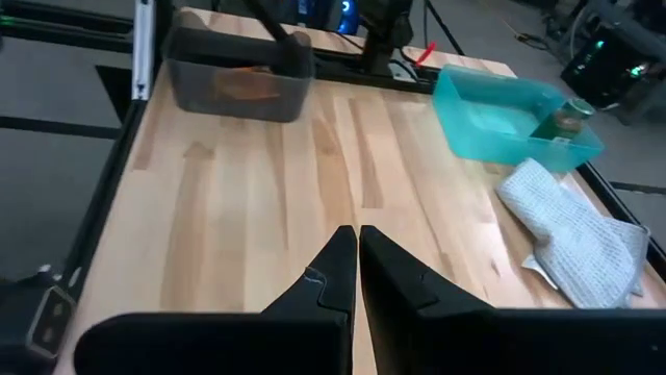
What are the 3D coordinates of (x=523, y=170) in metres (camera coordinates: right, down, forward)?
(0.303, -0.024, 0.530)

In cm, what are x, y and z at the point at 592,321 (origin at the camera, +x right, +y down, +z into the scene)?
(2.7, 1.4, 3.5)

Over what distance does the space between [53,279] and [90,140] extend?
1.568m

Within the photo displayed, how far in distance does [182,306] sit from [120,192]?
155mm

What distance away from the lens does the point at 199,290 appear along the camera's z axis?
0.325 m

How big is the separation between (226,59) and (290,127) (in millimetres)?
164

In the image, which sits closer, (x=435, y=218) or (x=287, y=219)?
(x=287, y=219)

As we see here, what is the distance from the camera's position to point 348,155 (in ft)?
1.634

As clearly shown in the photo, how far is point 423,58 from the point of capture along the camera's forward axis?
0.631 metres

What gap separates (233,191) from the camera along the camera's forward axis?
410mm

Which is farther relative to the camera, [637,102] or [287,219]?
[637,102]

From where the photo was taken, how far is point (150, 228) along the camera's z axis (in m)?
0.354

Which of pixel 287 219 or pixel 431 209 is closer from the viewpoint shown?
pixel 287 219

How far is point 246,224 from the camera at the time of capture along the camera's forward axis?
0.384 metres

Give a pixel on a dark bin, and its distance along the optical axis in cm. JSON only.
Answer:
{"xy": [241, 77], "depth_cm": 44.6}

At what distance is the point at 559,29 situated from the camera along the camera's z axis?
12.969ft

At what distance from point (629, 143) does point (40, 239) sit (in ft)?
12.378

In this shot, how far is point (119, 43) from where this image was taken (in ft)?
1.707
